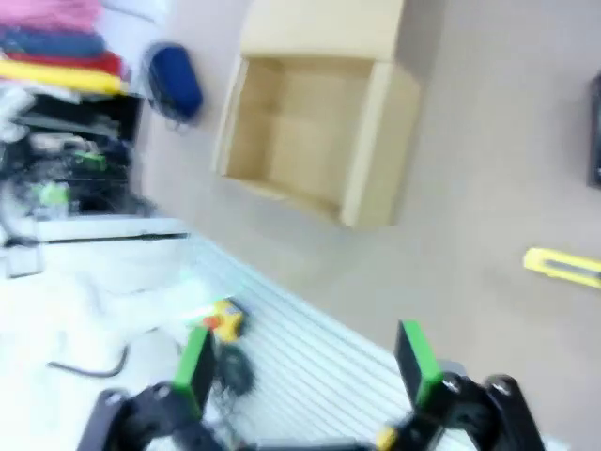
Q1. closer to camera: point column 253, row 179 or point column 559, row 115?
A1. Point column 559, row 115

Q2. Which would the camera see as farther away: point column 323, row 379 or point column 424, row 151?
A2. Point column 323, row 379

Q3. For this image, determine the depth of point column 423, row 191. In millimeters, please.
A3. 380 mm

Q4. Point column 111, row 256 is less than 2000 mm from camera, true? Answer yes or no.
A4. Yes

